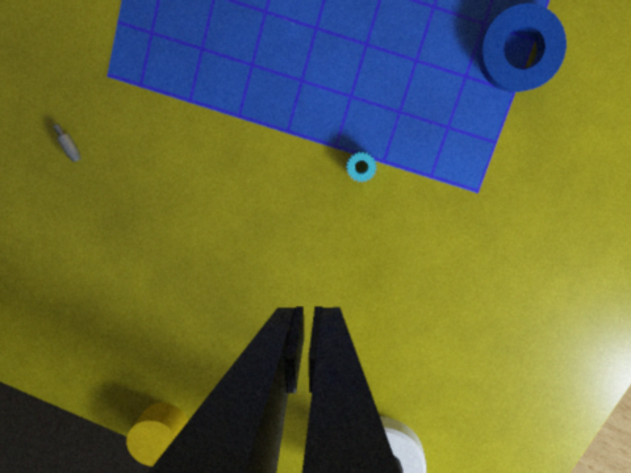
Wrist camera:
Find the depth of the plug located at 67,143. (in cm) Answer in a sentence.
The z-distance from the camera to the plug located at 67,143 is 43.6 cm.

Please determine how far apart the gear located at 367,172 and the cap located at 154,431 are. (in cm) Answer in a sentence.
Measured point to point, the gear located at 367,172 and the cap located at 154,431 are 30.4 cm apart.

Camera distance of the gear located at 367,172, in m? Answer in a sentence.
The range from the camera to the gear located at 367,172 is 0.415 m.

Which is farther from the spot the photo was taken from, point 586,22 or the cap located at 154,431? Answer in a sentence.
As for point 586,22 and the cap located at 154,431, the farther away is the cap located at 154,431.

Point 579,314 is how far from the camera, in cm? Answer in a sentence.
Point 579,314 sits 44.3 cm from the camera.

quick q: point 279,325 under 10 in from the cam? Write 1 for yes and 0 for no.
1

